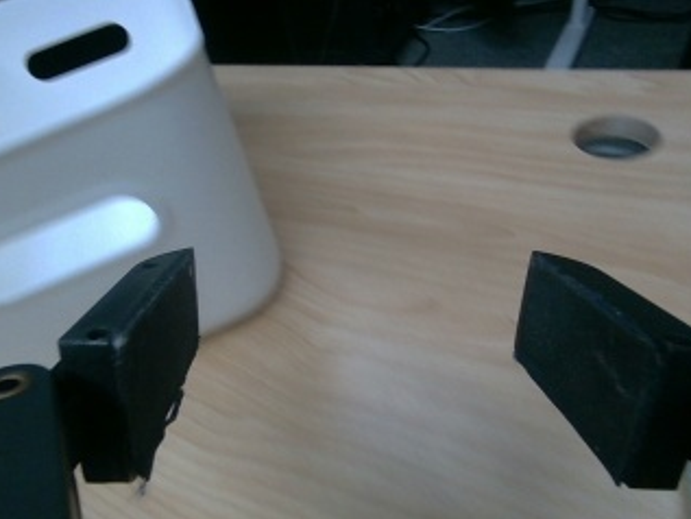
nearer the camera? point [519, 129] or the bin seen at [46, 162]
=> the bin seen at [46, 162]
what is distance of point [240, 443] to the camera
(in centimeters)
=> 22.3 centimeters
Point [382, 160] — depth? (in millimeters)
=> 353 millimeters
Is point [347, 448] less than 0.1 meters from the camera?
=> no
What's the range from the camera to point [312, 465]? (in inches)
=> 8.3 inches
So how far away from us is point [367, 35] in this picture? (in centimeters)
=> 155.3 centimeters
